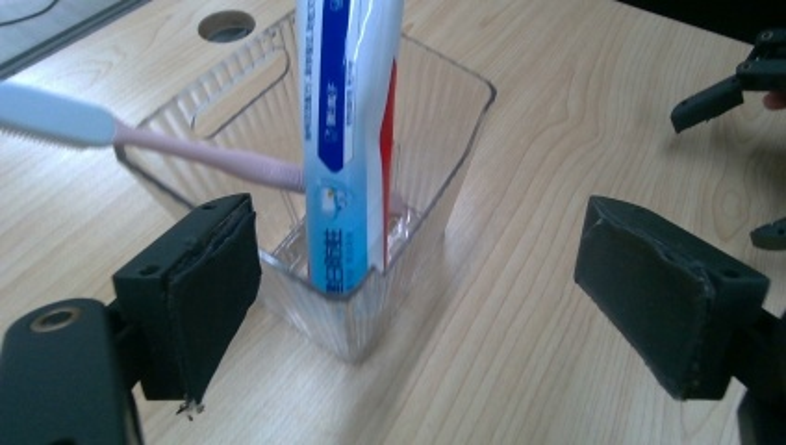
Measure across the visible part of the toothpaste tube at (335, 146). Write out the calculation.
Actual size ≈ 3.8 cm
Opposite edges: (303, 146), (392, 146)
Apparent size = 392 - 303 = 89 px
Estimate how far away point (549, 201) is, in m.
0.26
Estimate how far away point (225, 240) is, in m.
0.09
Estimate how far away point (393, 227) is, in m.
0.24
